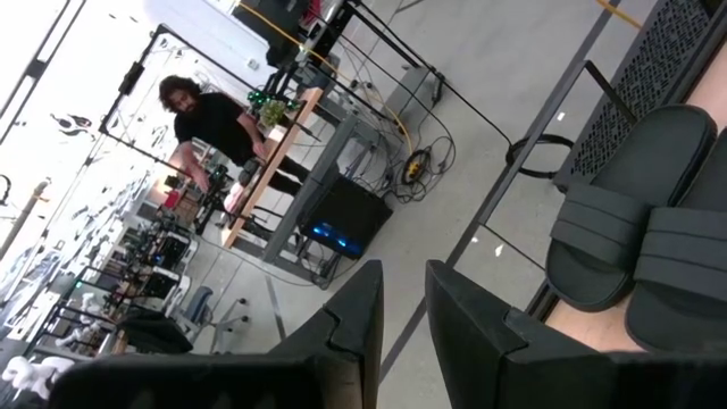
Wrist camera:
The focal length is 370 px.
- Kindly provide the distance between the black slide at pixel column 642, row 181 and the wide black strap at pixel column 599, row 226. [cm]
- roughly 7.0 cm
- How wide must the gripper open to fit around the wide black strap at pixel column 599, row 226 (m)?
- roughly 0.086 m
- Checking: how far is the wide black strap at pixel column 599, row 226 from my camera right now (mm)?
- roughly 361 mm
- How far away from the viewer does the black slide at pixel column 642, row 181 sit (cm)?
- roughly 37.2 cm
